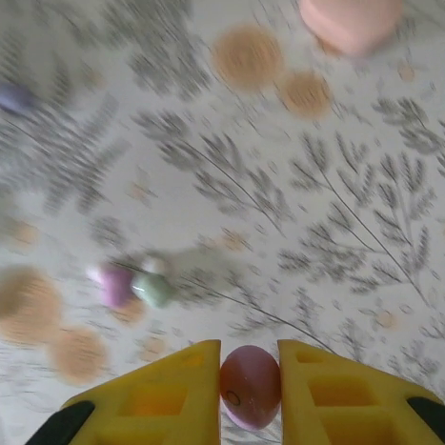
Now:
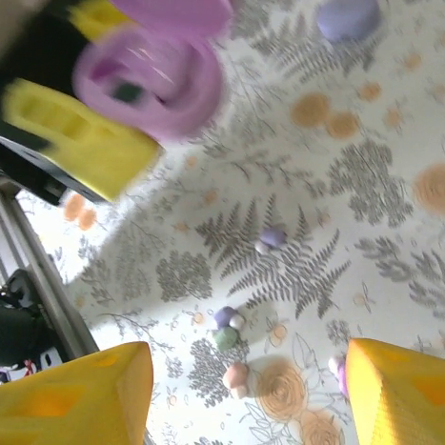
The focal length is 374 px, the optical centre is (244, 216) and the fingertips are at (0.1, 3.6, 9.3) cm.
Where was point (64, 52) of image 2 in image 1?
out of view
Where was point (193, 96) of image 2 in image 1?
out of view
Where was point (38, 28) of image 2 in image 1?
out of view
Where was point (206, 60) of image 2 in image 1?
out of view
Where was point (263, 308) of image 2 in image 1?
out of view
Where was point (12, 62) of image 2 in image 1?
out of view
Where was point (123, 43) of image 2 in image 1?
out of view
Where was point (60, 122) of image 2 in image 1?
out of view
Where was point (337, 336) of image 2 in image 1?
[105, 237]
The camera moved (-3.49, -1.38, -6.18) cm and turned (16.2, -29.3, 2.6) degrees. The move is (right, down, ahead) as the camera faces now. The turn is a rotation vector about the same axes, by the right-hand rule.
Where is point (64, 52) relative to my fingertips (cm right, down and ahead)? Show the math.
In image 1: out of view, so can't triangulate
Estimated depth ~ 17.4 cm
Right of the camera = (x - centre x) * depth / focal length = (64 - 244) * 17.4 / 374 = -8.4 cm
Down from the camera = (y - centre y) * depth / focal length = (52 - 216) * 17.4 / 374 = -7.6 cm
Offset = (right, down, depth) - fingertips = (-8.4, -7.6, 17.4) - (0.1, 3.6, 9.3) = (-8.5, -11.2, 8.1) cm
Is that point where the fingertips would close? no
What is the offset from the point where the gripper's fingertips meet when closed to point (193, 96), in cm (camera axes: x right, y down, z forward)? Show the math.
In image 1: out of view, so can't triangulate
Estimated depth ~ 12.2 cm
Right of the camera = (x - centre x) * depth / focal length = (193 - 244) * 12.2 / 374 = -1.7 cm
Down from the camera = (y - centre y) * depth / focal length = (96 - 216) * 12.2 / 374 = -3.9 cm
Offset = (right, down, depth) - fingertips = (-1.7, -3.9, 12.2) - (0.1, 3.6, 9.3) = (-1.8, -7.5, 2.9) cm
Is that point where the fingertips would close? no
